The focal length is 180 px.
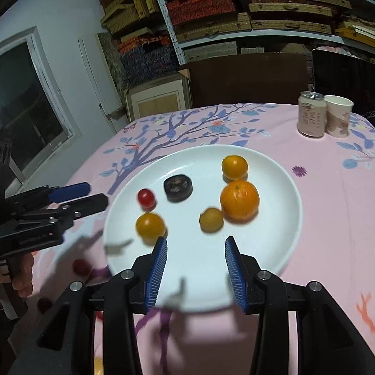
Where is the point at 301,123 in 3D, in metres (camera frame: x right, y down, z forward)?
(0.241, -0.140, 0.305)

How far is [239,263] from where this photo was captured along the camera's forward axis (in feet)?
0.27

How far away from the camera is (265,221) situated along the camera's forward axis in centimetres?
19.6

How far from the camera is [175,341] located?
0.13m

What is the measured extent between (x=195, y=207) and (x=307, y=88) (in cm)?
116.2

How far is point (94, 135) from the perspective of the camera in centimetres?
131.5

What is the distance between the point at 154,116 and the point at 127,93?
104.6cm

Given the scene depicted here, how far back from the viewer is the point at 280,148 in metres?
0.30

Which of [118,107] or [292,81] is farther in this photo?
[118,107]

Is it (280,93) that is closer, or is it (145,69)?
(280,93)

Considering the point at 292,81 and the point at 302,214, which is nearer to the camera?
the point at 302,214

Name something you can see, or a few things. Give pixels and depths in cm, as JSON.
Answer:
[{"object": "pink cloth", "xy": [340, 202], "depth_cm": 18.0}, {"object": "large orange", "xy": [239, 200], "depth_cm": 18.9}]

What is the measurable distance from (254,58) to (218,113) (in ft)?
2.67

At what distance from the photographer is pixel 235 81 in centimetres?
102.5

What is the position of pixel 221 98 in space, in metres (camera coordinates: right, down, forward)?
(0.232, -0.642, 1.144)

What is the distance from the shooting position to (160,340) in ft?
0.43

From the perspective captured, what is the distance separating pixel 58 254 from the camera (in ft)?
0.85

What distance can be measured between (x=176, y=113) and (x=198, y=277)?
21.37 inches
